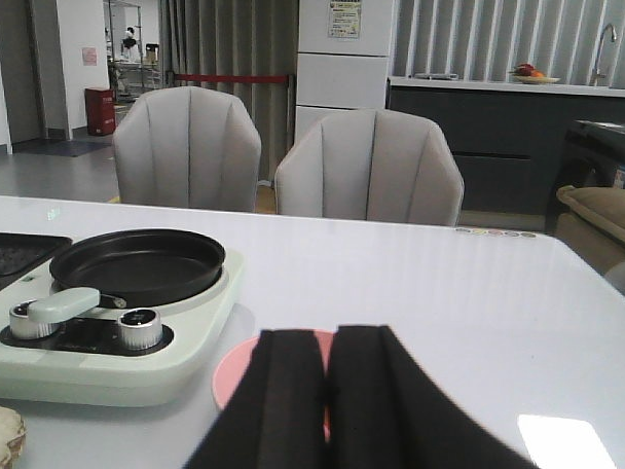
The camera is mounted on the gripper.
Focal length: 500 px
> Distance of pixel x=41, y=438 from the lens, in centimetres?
Its depth is about 37.4 cm.
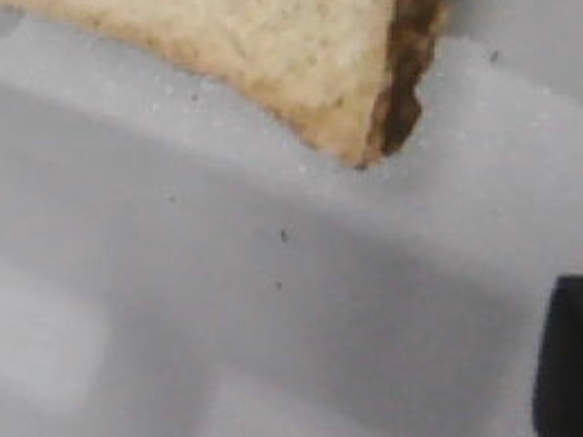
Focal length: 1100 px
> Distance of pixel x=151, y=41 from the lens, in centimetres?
Its depth is about 15.8 cm.
